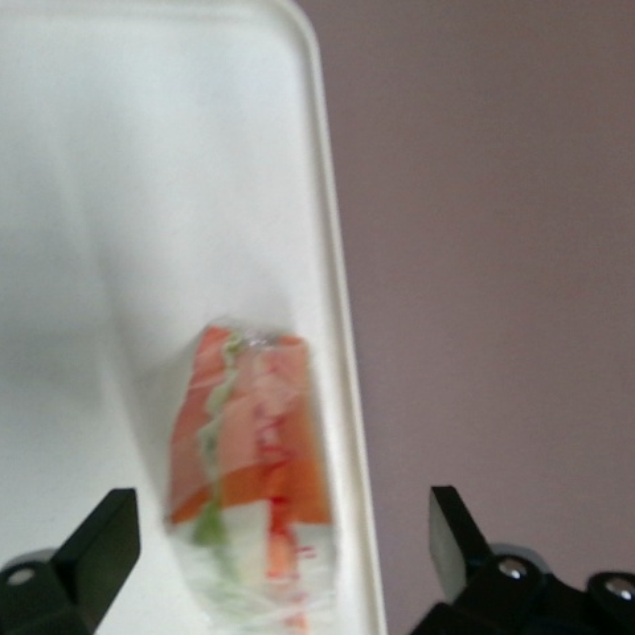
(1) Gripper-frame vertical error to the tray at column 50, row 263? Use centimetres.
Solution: Roughly 6.8 centimetres up.
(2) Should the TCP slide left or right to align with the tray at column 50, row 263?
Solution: Left for the tray at column 50, row 263.
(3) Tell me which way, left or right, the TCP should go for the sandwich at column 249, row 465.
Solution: It's left for the sandwich at column 249, row 465.
